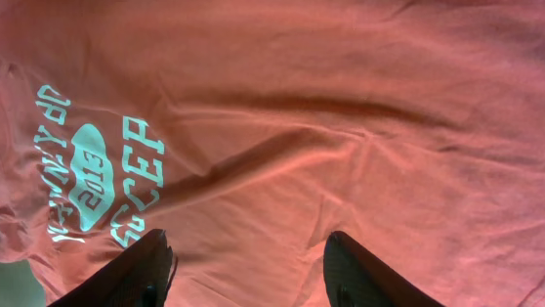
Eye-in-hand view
(1) Please report the distance between the fingertips and the T-shirt @ (252, 103). Give it in inches.
Solution: Approximately 6.8 in.
